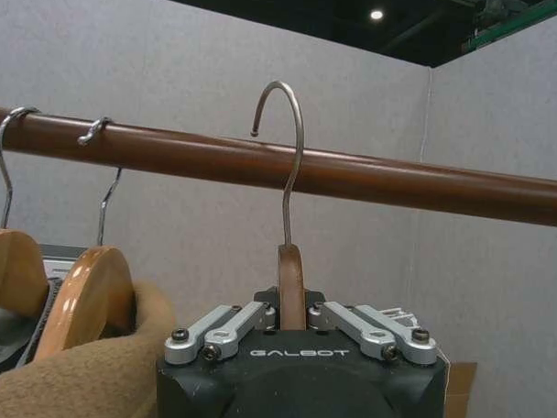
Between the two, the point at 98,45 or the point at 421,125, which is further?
the point at 421,125

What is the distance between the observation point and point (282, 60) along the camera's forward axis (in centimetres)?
84.9

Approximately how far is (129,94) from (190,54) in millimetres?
160

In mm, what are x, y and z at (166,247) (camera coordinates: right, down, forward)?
(-252, 88, 801)

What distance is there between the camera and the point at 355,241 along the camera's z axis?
93.7cm

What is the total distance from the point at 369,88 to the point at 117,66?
0.59 meters

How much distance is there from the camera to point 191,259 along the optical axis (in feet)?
2.69

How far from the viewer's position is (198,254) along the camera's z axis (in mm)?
824

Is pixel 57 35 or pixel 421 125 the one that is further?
pixel 421 125

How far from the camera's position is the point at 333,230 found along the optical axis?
3.007 ft

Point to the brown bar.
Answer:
[374,180]

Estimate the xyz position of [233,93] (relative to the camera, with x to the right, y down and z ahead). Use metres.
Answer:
(-0.103, -0.263, 0.819)

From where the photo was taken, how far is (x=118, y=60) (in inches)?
29.72

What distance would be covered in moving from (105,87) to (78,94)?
5.7cm

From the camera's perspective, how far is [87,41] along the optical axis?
737mm

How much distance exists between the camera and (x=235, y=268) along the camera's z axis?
33.45 inches

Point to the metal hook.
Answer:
(299, 132)

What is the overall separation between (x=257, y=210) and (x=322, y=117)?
276mm
